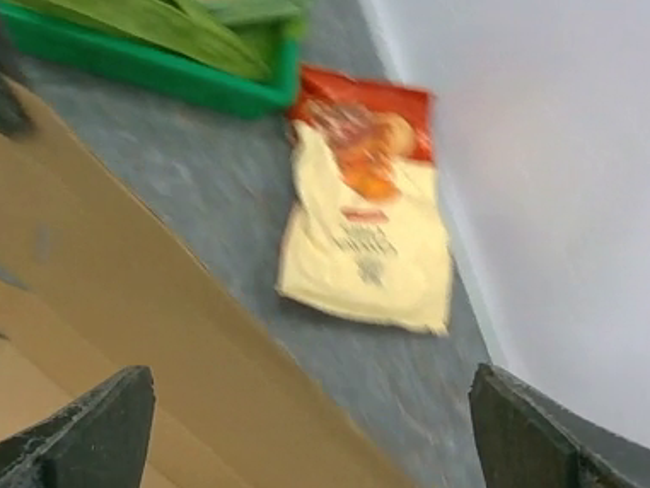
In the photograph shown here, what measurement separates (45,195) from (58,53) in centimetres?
34.7

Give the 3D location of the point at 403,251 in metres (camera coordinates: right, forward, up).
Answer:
(0.078, 0.667, -0.009)

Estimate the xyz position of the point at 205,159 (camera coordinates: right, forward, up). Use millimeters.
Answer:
(-112, 635, 78)

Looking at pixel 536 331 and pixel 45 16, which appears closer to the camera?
pixel 45 16

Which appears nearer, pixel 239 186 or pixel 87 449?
pixel 87 449

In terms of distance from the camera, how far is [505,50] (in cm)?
68.9

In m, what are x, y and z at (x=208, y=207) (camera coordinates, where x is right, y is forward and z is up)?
(-0.107, 0.618, 0.033)

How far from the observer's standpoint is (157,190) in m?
0.601

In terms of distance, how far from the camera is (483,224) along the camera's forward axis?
74.0 centimetres

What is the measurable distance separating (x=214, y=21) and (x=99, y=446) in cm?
56.2

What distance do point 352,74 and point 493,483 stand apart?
0.682m

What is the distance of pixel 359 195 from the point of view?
2.196 ft

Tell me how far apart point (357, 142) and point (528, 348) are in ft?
0.932

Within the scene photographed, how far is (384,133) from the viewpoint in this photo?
0.681 meters

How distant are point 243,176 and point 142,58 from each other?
0.460 feet

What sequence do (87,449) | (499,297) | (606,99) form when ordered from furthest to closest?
(499,297) → (606,99) → (87,449)

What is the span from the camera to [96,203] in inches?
10.09

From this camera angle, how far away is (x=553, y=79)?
0.648m

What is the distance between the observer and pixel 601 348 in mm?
637

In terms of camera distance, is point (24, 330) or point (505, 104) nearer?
point (24, 330)

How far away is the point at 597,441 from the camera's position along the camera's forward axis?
0.317ft

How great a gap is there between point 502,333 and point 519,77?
267 millimetres

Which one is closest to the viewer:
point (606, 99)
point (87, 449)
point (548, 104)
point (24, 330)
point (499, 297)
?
point (87, 449)
